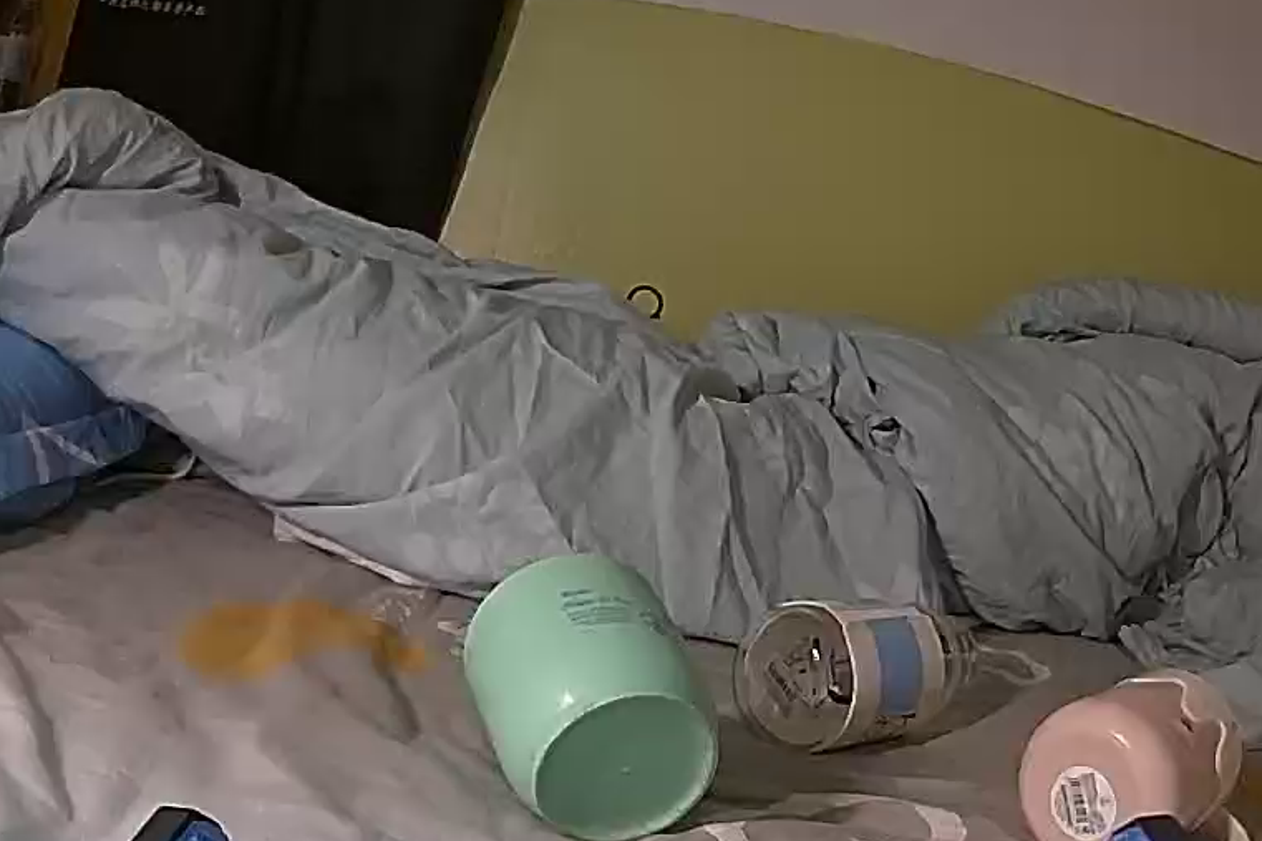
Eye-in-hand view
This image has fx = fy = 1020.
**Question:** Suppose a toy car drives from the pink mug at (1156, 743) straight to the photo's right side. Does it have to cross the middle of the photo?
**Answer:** no

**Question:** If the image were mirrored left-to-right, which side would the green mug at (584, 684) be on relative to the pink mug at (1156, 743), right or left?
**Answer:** right

